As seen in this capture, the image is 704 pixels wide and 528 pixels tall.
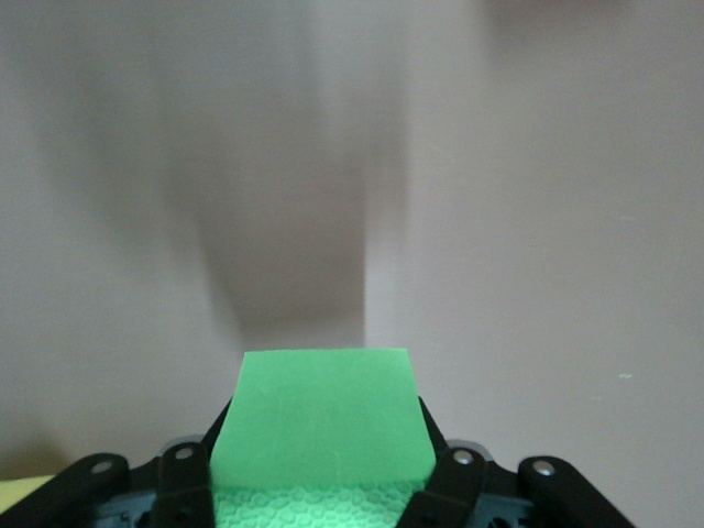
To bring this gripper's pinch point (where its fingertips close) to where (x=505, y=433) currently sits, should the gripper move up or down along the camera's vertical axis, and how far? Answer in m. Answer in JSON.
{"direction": "down", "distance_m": 0.037}

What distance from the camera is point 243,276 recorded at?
198 millimetres

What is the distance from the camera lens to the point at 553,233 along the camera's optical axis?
0.213m

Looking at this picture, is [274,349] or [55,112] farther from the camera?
[274,349]

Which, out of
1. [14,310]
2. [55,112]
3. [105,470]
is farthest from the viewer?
[14,310]

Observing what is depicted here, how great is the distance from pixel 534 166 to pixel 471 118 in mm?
40

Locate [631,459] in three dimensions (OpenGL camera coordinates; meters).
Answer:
(0.184, -0.127, -0.281)

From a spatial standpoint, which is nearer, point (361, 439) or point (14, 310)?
point (361, 439)

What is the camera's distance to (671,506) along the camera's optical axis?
0.999ft

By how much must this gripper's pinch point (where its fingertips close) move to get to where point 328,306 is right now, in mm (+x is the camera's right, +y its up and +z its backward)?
(-3, 44, -45)

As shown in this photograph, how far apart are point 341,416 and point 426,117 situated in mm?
129

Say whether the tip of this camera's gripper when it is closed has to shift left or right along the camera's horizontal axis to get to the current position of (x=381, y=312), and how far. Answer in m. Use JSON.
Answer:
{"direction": "right", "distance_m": 0.023}

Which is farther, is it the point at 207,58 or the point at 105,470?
the point at 207,58

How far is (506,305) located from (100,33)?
215 millimetres

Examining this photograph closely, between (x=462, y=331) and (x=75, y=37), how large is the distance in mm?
211

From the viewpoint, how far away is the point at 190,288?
0.196m

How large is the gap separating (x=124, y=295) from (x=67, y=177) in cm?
5.5

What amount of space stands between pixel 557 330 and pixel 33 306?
10.21 inches

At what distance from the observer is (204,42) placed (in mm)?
162

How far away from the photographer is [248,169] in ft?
0.594

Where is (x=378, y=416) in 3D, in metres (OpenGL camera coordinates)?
(0.007, -0.043, -0.125)

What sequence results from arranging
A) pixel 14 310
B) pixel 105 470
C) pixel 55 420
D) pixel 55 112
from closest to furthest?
pixel 105 470
pixel 55 112
pixel 14 310
pixel 55 420

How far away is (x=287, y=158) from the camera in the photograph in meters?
0.182

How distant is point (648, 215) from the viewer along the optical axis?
0.218 metres

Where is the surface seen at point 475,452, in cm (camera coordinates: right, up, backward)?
(3.3, -5.1, -11.8)

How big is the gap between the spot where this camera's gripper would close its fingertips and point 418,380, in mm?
82

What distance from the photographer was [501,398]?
0.246 meters
